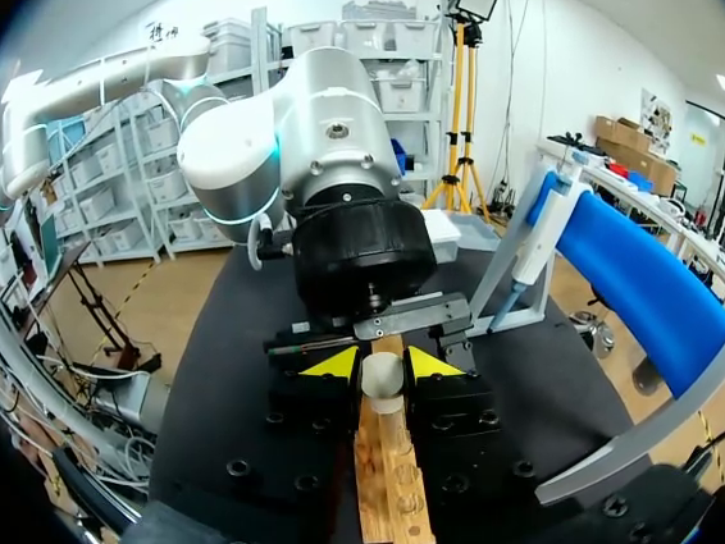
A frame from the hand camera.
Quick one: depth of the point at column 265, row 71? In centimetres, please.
125.9 cm
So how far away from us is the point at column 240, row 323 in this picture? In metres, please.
0.454 m
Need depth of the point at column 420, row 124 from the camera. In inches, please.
77.7 in
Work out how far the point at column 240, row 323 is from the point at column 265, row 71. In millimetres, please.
1601 mm
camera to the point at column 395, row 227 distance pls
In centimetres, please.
10.7 cm
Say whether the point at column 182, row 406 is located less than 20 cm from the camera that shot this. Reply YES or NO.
NO
